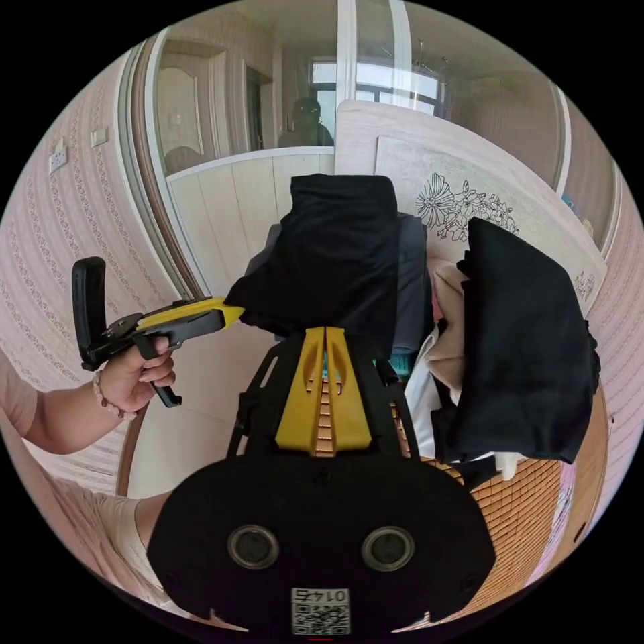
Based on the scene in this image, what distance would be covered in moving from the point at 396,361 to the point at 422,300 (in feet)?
0.379

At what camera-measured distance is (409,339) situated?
0.930 feet

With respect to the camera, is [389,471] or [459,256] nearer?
[389,471]

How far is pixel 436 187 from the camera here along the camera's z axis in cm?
40.7

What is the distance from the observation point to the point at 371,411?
2.62 inches

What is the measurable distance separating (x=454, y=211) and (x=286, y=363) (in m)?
0.669

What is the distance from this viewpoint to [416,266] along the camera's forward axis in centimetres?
31.5

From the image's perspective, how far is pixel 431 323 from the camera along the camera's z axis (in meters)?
0.296

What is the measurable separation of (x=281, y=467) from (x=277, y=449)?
0.041 ft

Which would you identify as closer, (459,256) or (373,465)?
(373,465)

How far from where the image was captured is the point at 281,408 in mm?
69

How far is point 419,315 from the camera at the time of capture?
0.959ft

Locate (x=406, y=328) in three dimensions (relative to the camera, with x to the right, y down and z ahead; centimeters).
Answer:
(13.3, 0.1, 28.7)

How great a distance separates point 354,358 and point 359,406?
27 millimetres

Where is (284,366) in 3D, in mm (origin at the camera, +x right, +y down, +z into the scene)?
(-19, 18, 86)

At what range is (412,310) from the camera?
0.295m

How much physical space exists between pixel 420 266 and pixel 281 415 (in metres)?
0.349

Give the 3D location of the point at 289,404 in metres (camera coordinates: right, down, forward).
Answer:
(-0.014, 0.030, 0.070)

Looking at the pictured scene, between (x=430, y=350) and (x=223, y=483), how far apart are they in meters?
0.297

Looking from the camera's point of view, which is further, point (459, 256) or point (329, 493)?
point (459, 256)

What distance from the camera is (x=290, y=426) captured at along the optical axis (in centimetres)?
6.3
